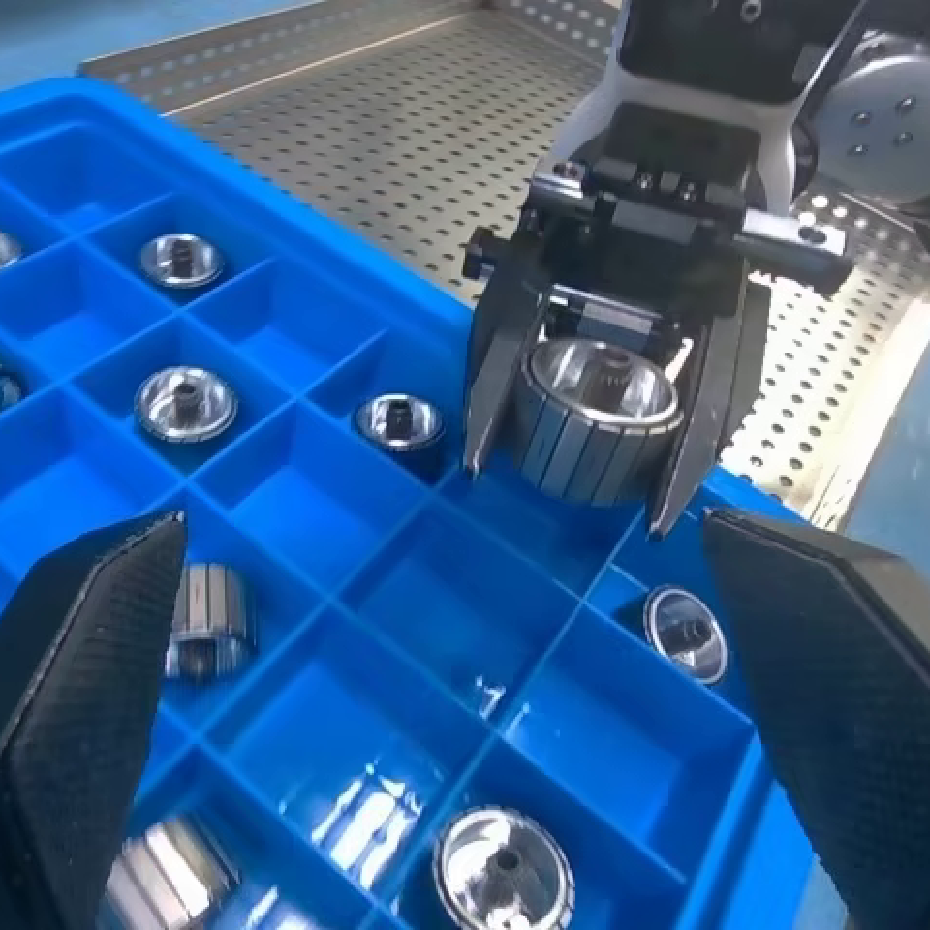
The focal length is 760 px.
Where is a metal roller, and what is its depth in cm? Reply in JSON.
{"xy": [597, 415], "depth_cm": 16.5}
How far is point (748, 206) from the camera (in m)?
0.18
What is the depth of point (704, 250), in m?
0.18
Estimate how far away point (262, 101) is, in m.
0.45
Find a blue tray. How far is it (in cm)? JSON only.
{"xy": [467, 634], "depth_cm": 23.8}
